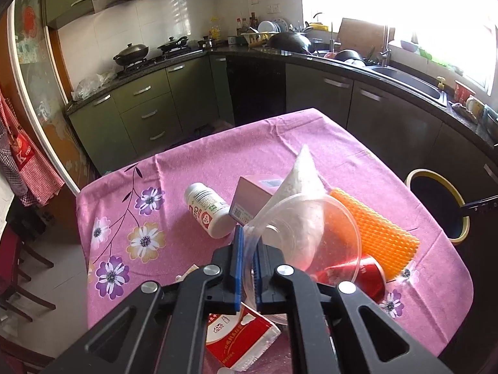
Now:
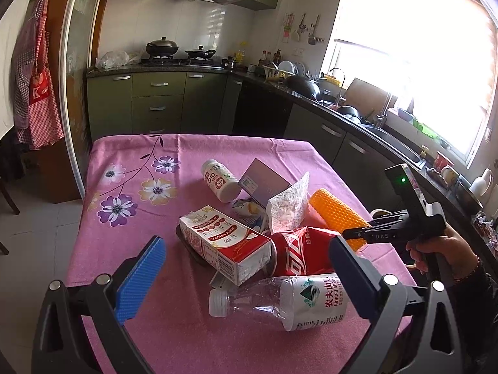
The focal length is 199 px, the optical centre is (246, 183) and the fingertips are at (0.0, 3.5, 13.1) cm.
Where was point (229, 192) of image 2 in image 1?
[221, 227]
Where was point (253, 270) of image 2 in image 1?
[259, 354]
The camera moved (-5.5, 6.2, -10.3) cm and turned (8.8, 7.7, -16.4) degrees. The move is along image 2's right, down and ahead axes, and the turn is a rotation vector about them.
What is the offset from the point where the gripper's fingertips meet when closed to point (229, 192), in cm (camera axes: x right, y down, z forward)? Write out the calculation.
Match in image 1: (221, 227)
Lens distortion: small
With the camera's turn undone = (221, 227) rotated by (-8.8, -7.7, 16.4) degrees = (175, 248)
Shift in y = 248 - 192 = 56 px
Pixels from centre = 248 - 183 = 65 px
Depth = (focal length × move down - pixels from centre × move ahead) / shift = (199 × 6.2 - 65 × (-10.3)) / 56 = (1233.8 - (-669.5)) / 56 = 1903.3 / 56 = 34.0 cm
Right of the camera = (x - centre x) × depth / focal length = (229 - 246) × 34.0 / 199 = -2.9 cm
Down from the camera = (y - centre y) × depth / focal length = (192 - 183) × 34.0 / 199 = 1.5 cm
Offset = (right, down, depth) - fingertips = (-2.9, 1.5, 34.0) - (0.0, 3.5, 13.1) = (-2.9, -2.0, 20.9) cm
Between the fingers? no
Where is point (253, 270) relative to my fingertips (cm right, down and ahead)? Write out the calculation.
Match in image 1: (259, 354)
Lens distortion: too large to triangulate
Estimated depth ≈ 19.8 cm
Right of the camera ≈ 0.8 cm
Down from the camera ≈ 9.3 cm
Offset = (right, down, depth) - fingertips = (0.8, 9.3, 19.8) - (0.0, 3.5, 13.1) = (0.8, 5.8, 6.7) cm
Between the fingers? no
